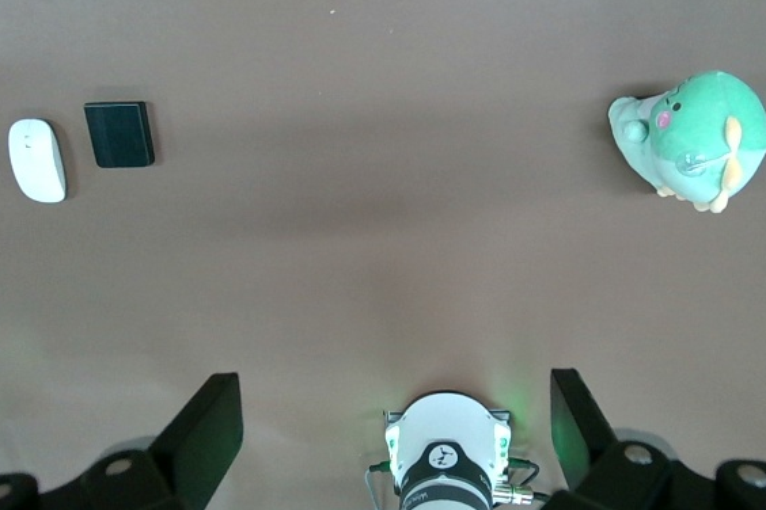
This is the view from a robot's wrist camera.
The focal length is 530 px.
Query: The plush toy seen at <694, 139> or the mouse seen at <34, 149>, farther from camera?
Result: the mouse
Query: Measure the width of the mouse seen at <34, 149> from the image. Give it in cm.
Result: 6.0 centimeters
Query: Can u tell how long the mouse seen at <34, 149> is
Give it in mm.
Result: 110 millimeters
